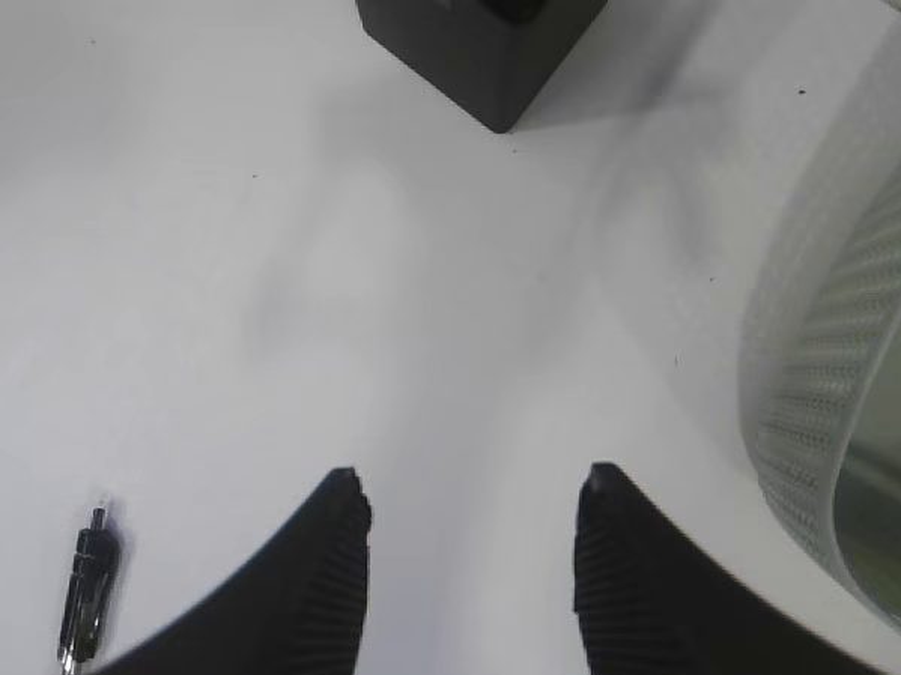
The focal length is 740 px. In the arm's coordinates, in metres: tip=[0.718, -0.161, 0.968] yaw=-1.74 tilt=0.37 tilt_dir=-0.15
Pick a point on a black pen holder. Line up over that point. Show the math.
Black pen holder: pixel (488, 53)
Spot straight below the gripper: (462, 370)
Offset right in the picture ~ 0.009 m
Offset up in the picture ~ 0.104 m
Picture right, in the arm's axes = (cos(yaw), sin(yaw)) = (cos(-1.74), sin(-1.74)) = (-0.168, -0.986)
Picture up, in the arm's axes = (-sin(yaw), cos(yaw)) = (0.986, -0.168)
Move = offset right * picture right + offset up * picture up = 0.009 * (-0.168, -0.986) + 0.104 * (0.986, -0.168) = (0.101, -0.026) m
New position = tip + move = (0.718, -0.161) + (0.101, -0.026) = (0.819, -0.187) m
Distance to move = sqrt(0.101**2 + (-0.026)**2) = 0.104 m
Lined up already (within 0.02 m)? 0.104 >= 0.02, so no
